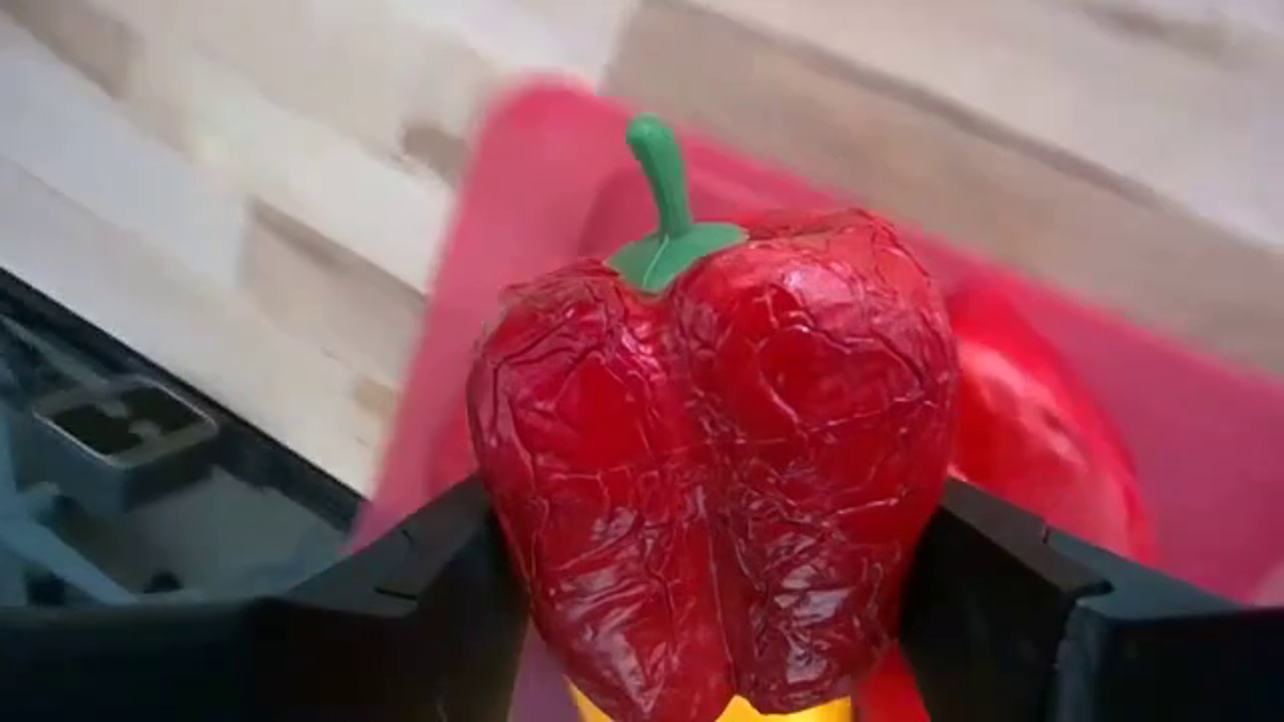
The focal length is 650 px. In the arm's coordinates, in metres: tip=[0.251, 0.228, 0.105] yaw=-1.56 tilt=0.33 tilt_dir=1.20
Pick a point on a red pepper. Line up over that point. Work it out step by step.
Red pepper: at (713, 462)
Going straight down, the gripper lands at: (715, 473)
Error right in the image ≈ 0.005 m
Error up in the image ≈ 0.014 m
Image right, in the arm's axes = (cos(yaw), sin(yaw)) = (cos(-1.56), sin(-1.56)) = (0.011, -1.000)
Image up, in the arm's axes = (-sin(yaw), cos(yaw)) = (1.000, 0.011)
Move = error right × image right + error up × image up = 0.005 × (0.011, -1.000) + 0.014 × (1.000, 0.011) = (0.014, -0.005) m
New position = tip + move = (0.251, 0.228) + (0.014, -0.005) = (0.265, 0.223) m
Distance to move = √(0.014² + (-0.005)²) = 0.015 m
Lined up already (within 0.02 m)? 0.015 < 0.02, so yes
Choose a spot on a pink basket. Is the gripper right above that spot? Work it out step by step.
Pink basket: at (1124, 404)
Going straight down, the gripper lands at: (715, 473)
Error right in the image ≈ 0.097 m
Error up in the image ≈ -0.012 m, after correcting for the viewing angle (in raw pixels, the point is above the landing spot)
Image right, in the arm's axes = (cos(yaw), sin(yaw)) = (cos(-1.56), sin(-1.56)) = (0.011, -1.000)
Image up, in the arm's axes = (-sin(yaw), cos(yaw)) = (1.000, 0.011)
Move = error right × image right + error up × image up = 0.097 × (0.011, -1.000) + (-0.012) × (1.000, 0.011) = (-0.011, -0.097) m
New position = tip + move = (0.251, 0.228) + (-0.011, -0.097) = (0.240, 0.131) m
Distance to move = √((-0.011)² + (-0.097)²) = 0.098 m
Lined up (within 0.02 m)? 0.098 ≥ 0.02, so no
